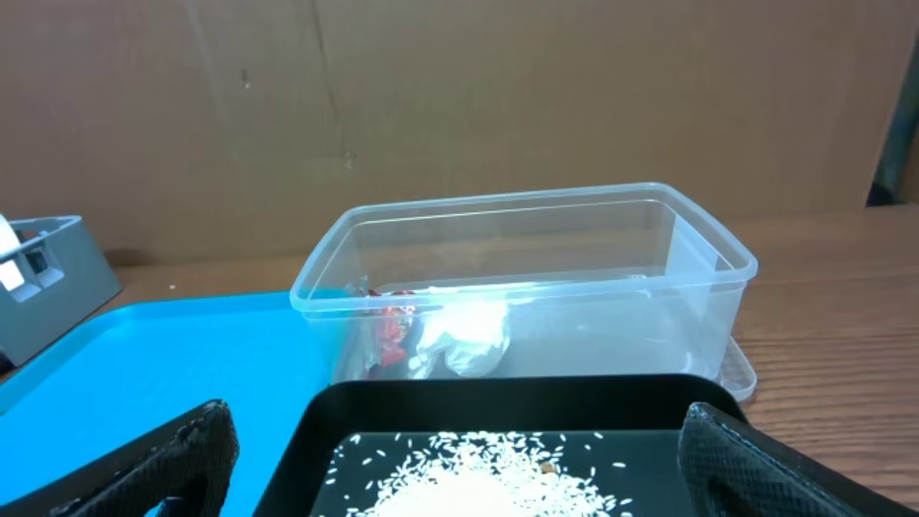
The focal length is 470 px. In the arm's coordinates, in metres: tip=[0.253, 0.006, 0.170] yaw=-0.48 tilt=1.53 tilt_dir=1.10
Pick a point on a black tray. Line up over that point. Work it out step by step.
Black tray: at (636, 404)
Going straight down, the gripper lands: below the image
Offset right in the image ≈ 0.101 m
Offset up in the image ≈ 0.161 m
Image right, in the arm's axes = (cos(yaw), sin(yaw)) = (cos(-0.48), sin(-0.48)) = (0.887, -0.462)
Image up, in the arm's axes = (-sin(yaw), cos(yaw)) = (0.462, 0.887)
Move = offset right · image right + offset up · image up = 0.101 · (0.887, -0.462) + 0.161 · (0.462, 0.887) = (0.164, 0.096) m
New position = tip + move = (0.253, 0.006) + (0.164, 0.096) = (0.417, 0.102) m
Length of the move = √(0.164² + 0.096²) = 0.190 m
Already lined up (within 0.02 m)? 0.190 ≥ 0.02, so no
